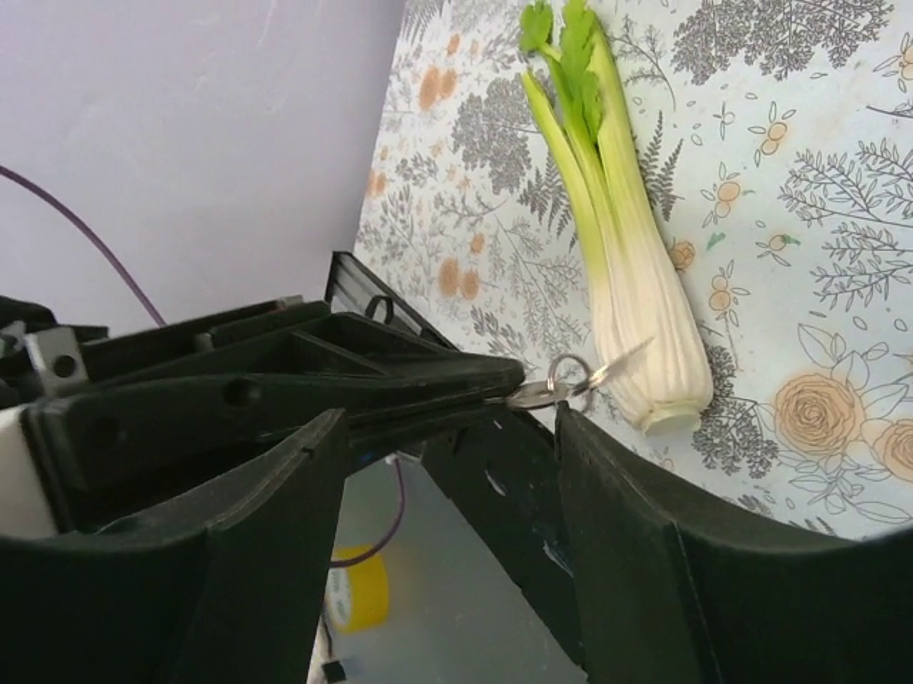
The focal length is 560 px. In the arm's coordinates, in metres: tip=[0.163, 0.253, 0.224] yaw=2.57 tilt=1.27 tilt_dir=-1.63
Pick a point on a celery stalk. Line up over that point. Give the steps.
Celery stalk: at (628, 271)
Spot straight below the gripper: (836, 416)
Error right in the image ≈ -0.088 m
Error up in the image ≈ 0.083 m
Image right, in the arm's axes = (cos(yaw), sin(yaw)) = (cos(2.57), sin(2.57)) = (-0.841, 0.541)
Image up, in the arm's axes = (-sin(yaw), cos(yaw)) = (-0.541, -0.841)
Move = error right * image right + error up * image up = -0.088 * (-0.841, 0.541) + 0.083 * (-0.541, -0.841) = (0.029, -0.117) m
Target = tip + move = (0.163, 0.253) + (0.029, -0.117) = (0.192, 0.136) m
Length of the move = sqrt(0.029^2 + (-0.117)^2) = 0.121 m
Lined up to begin with (within 0.02 m)? 0.121 >= 0.02, so no
